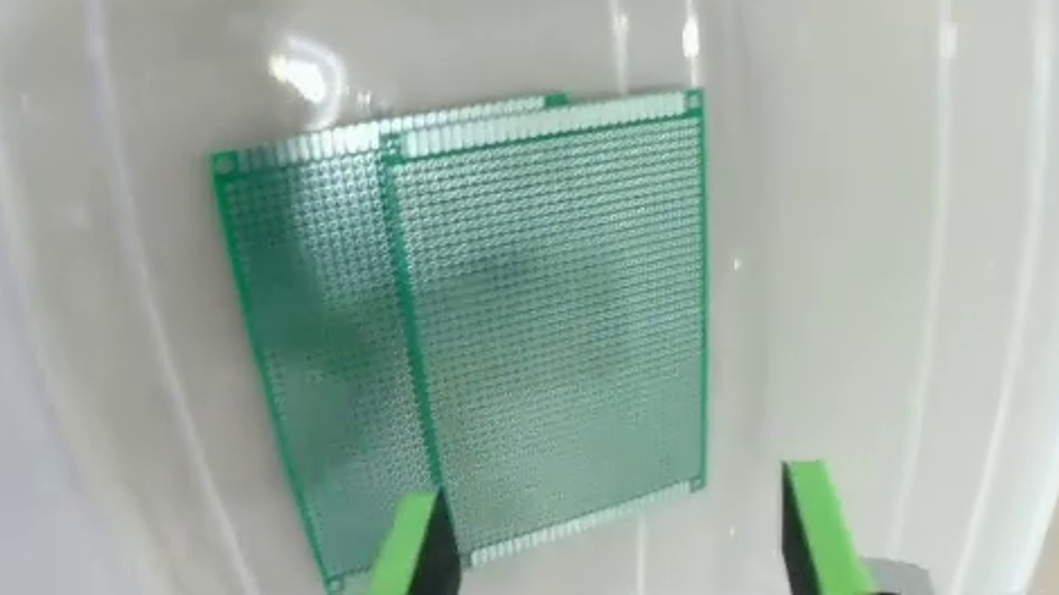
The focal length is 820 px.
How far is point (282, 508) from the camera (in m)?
0.195
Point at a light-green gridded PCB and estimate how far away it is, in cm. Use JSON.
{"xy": [472, 285], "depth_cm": 19.3}
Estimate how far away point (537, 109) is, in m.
0.185
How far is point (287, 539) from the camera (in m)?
0.198
